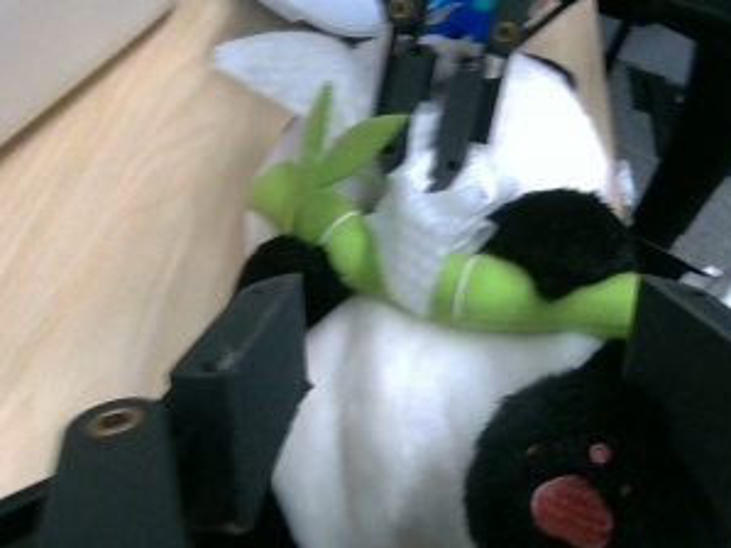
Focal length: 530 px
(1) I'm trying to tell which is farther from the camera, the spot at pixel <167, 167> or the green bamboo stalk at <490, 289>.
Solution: The spot at pixel <167, 167>.
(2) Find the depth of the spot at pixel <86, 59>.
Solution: 27.5 centimeters.
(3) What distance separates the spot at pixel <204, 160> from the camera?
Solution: 27.7 centimeters.
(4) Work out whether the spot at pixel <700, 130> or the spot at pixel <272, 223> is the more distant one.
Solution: The spot at pixel <700, 130>.
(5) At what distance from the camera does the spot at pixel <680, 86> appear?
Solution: 138.5 centimeters.
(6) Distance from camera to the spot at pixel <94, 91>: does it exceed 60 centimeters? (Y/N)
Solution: N.
